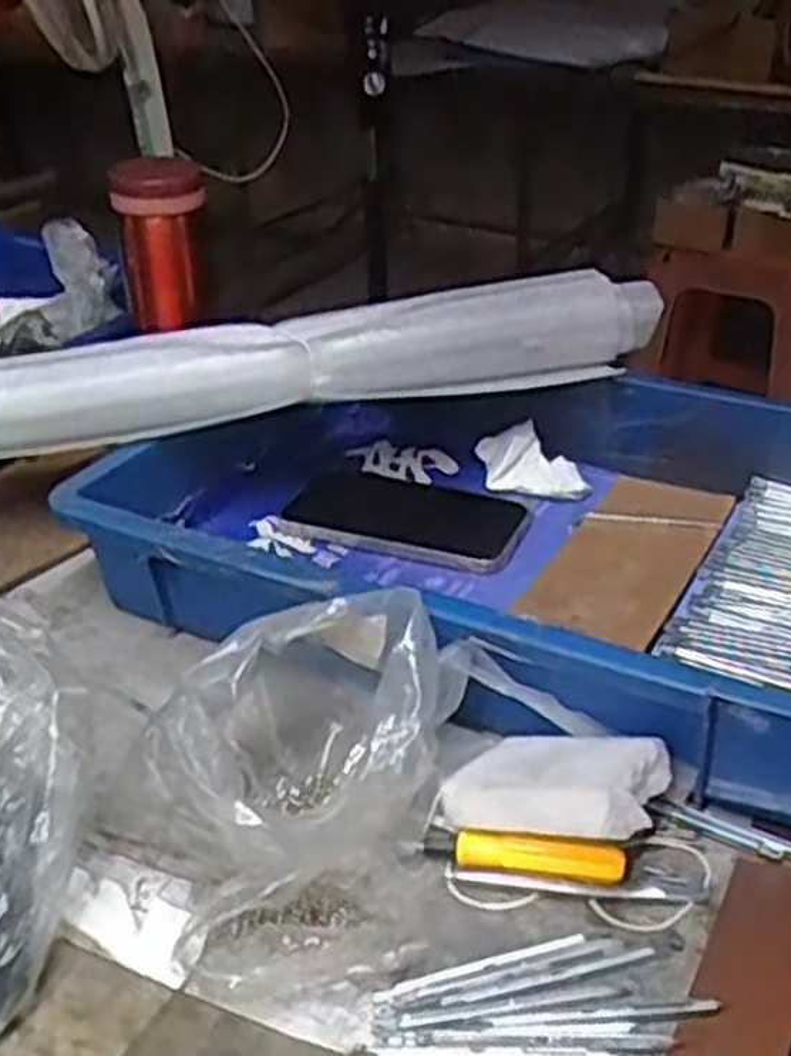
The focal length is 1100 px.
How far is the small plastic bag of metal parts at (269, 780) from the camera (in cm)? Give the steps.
Edge pixels: (134, 804), (436, 636)
Real size ≈ 14.2 cm
Size in pixels = √((436 − 134)² + (804 − 636)²) = 346 px
Depth = focal length × real size ÷ size in pixels = 1100 × 14.2 ÷ 346 = 45.1 cm
